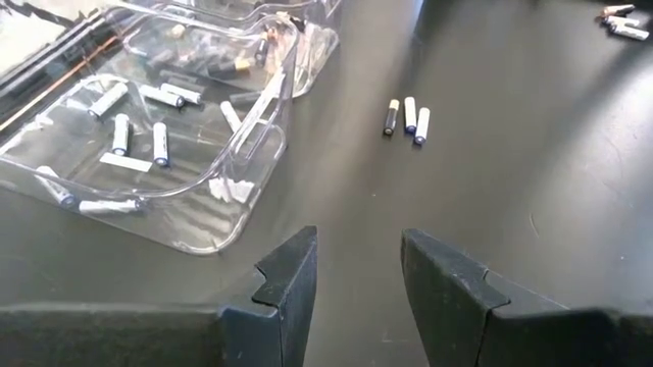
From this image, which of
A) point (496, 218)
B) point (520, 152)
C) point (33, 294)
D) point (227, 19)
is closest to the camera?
point (33, 294)

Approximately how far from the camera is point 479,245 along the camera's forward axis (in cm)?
26.6

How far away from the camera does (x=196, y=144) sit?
0.990 ft

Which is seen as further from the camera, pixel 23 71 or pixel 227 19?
pixel 227 19

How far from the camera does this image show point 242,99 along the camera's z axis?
33.8 centimetres

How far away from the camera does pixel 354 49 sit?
0.407 meters

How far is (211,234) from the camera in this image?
0.253 m

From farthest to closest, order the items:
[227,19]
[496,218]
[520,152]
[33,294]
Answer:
[227,19] > [520,152] > [496,218] > [33,294]

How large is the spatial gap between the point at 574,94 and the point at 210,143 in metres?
0.413

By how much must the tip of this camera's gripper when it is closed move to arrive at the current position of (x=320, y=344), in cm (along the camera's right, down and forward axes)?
(-1.6, 8.5, 10.8)

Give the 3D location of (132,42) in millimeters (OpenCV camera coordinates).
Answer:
(-226, -166, 374)

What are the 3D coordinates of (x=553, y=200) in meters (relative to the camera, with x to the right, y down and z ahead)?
(0.203, 0.012, 0.297)

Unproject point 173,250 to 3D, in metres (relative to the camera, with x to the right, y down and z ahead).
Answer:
(-0.117, 0.048, 0.246)

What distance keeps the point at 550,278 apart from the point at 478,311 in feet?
0.809

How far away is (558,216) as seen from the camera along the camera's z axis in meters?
0.287

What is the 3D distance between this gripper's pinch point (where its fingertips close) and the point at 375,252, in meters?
0.153

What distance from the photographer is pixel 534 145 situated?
33.5cm

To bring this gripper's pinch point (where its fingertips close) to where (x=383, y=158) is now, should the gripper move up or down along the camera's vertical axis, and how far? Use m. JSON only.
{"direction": "up", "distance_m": 0.046}

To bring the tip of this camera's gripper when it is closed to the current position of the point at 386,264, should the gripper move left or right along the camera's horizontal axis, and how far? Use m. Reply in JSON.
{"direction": "right", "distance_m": 0.033}

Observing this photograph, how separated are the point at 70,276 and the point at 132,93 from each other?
0.612 feet

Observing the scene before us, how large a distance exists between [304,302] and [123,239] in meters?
0.226

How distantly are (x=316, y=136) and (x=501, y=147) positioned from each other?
0.185 metres

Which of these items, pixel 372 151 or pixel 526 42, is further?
pixel 526 42

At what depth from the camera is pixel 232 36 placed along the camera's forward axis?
390 millimetres

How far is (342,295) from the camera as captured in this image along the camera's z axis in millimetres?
236

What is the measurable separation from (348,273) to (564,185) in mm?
226

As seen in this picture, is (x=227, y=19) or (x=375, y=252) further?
(x=227, y=19)
